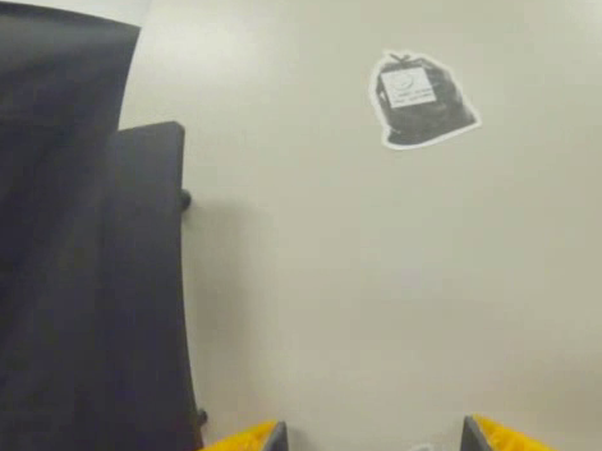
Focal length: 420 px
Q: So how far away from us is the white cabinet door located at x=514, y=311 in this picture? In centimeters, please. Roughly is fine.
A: It's 15 centimeters away.
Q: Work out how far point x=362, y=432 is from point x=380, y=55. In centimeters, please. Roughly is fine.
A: 19 centimeters or so.
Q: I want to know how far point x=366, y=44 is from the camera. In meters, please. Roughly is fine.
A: 0.18 meters, roughly.
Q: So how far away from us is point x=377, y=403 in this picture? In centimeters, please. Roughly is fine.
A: Estimated at 15 centimeters.
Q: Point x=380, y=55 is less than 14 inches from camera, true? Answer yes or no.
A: Yes
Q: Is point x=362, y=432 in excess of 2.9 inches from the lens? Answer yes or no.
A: Yes
